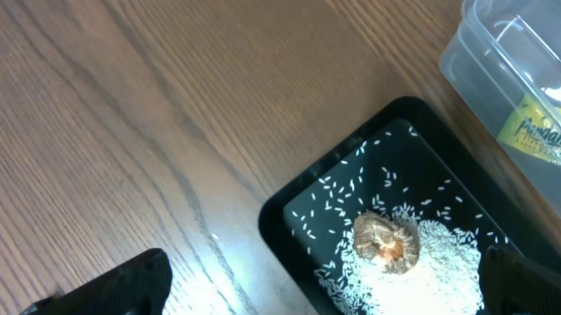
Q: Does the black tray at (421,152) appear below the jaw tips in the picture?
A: no
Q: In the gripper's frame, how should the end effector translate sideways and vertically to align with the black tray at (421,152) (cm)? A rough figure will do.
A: 10 right / 8 down
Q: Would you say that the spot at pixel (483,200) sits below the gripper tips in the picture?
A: no
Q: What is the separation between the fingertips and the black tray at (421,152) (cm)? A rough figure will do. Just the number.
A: 25
